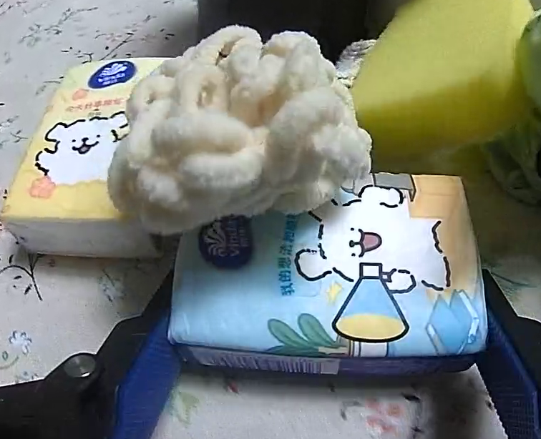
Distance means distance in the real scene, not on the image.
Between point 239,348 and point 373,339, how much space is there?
0.03m

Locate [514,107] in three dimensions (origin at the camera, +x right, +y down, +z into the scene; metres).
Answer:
(0.065, -0.029, 0.102)

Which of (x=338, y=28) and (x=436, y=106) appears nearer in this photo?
(x=436, y=106)

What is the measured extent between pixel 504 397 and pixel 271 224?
0.225 feet

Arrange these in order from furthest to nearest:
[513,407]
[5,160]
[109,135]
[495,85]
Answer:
[5,160] > [109,135] > [495,85] > [513,407]

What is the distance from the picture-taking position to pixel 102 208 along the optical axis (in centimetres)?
11.9

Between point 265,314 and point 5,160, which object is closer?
point 265,314

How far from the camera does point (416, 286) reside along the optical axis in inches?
3.82

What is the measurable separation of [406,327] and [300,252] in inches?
1.19

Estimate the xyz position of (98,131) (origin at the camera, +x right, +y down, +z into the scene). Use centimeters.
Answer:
(-5.7, -2.7, 13.5)

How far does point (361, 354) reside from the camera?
9.3 centimetres

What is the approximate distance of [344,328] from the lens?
95mm

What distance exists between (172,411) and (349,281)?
6.1cm

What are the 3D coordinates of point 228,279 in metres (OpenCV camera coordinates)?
(-0.010, 0.014, 0.103)

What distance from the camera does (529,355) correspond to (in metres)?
0.07

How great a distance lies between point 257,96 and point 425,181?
0.174 feet

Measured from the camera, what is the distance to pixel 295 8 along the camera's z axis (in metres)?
0.15

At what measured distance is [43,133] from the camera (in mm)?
137

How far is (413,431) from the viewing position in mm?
103

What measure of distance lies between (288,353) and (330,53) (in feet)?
0.43

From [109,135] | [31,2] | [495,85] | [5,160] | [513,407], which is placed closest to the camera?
[513,407]

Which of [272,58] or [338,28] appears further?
[338,28]

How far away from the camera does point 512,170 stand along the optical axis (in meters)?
0.14
